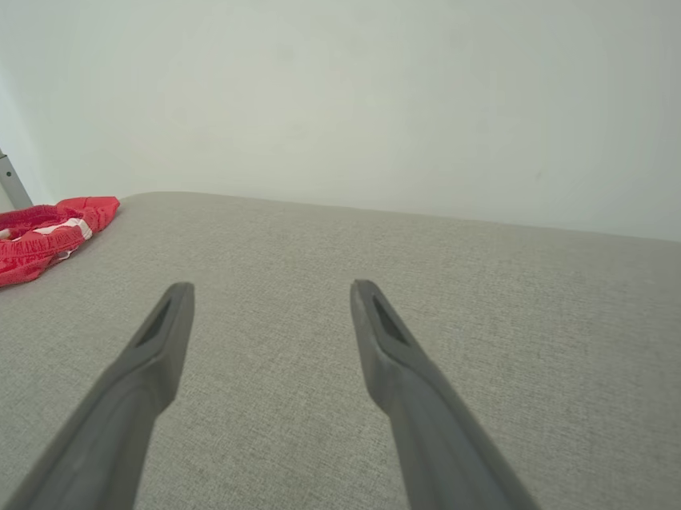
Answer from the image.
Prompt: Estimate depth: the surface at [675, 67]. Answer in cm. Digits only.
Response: 41.9

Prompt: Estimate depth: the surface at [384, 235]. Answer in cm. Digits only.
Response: 38.4

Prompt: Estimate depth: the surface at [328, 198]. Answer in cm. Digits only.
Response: 64.9

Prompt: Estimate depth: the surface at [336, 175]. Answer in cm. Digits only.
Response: 62.6

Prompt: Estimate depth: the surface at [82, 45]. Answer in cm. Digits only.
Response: 71.4

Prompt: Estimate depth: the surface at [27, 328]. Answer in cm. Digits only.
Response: 30.3

